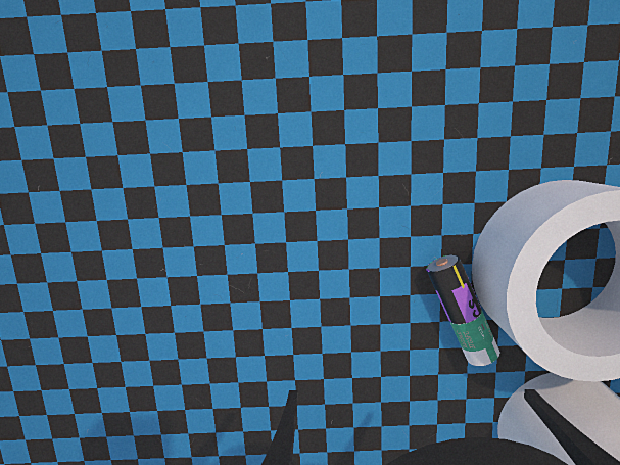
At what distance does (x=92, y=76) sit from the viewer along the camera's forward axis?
0.23 m

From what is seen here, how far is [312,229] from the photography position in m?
0.25

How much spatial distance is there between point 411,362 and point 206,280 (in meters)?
0.15

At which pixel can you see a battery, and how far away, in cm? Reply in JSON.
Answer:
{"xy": [463, 310], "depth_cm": 24.3}

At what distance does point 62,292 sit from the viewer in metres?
0.27

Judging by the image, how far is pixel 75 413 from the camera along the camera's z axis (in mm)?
286

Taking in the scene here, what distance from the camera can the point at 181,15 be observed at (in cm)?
22.6

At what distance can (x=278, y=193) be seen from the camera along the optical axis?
24.9 cm

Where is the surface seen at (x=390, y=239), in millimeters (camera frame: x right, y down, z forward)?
(51, 4, 254)

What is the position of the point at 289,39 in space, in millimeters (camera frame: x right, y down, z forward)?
(-12, -110, 228)

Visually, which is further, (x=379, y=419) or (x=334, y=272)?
(x=379, y=419)

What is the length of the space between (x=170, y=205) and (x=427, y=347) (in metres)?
0.19

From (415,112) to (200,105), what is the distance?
127mm

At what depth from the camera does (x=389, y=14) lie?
0.22 m

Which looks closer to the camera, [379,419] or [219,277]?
[219,277]

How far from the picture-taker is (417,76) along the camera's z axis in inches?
9.12

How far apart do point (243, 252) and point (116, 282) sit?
0.282 feet
